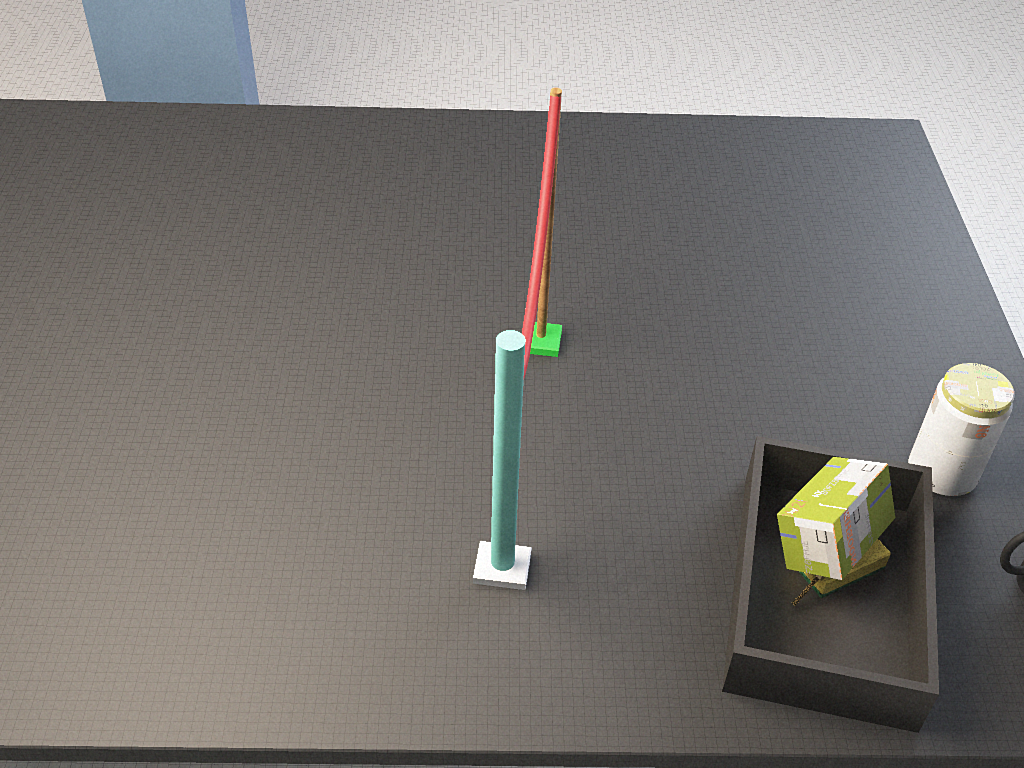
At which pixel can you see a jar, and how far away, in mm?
(963,427), 1349 mm

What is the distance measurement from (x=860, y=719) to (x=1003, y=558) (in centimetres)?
25.2

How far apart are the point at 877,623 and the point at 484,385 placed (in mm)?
562

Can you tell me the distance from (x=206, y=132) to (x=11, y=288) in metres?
0.441

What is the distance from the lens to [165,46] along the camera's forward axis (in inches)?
86.29

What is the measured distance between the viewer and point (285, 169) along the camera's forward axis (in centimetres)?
186.8

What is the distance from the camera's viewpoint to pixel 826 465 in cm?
134.7

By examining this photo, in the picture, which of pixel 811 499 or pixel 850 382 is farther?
pixel 850 382

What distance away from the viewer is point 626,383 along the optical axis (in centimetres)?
155.5

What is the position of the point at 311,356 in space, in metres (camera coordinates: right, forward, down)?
(-0.265, 1.574, -0.036)

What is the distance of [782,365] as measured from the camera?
1.587 m

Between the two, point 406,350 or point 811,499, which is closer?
point 811,499

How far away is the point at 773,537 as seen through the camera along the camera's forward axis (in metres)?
1.380

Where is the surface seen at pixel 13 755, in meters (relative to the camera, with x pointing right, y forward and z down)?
(-0.496, 1.187, 0.370)

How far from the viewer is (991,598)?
1.331 metres

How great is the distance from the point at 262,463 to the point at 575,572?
40.3 cm

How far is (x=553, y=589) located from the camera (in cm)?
132.4

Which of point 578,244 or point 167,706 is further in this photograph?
point 578,244
